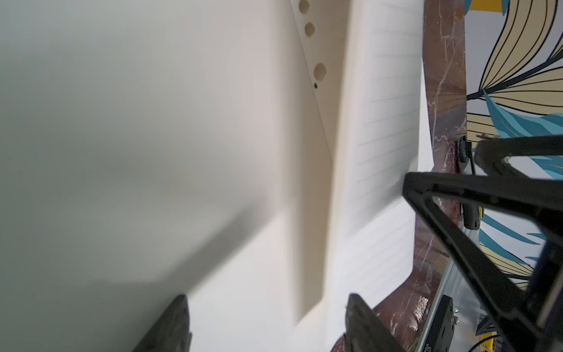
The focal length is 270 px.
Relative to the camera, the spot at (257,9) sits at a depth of 4.0in.
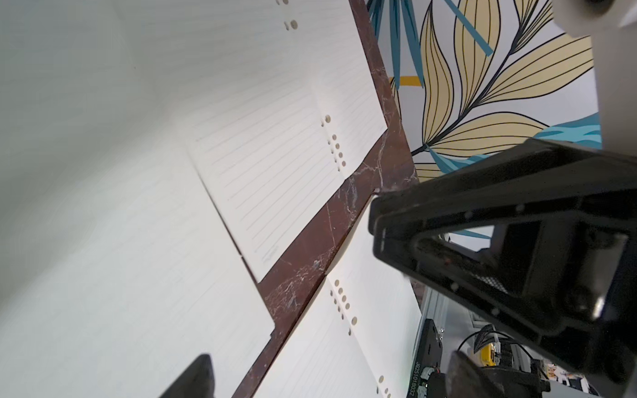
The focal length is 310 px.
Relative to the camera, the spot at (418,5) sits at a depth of 18.0in.
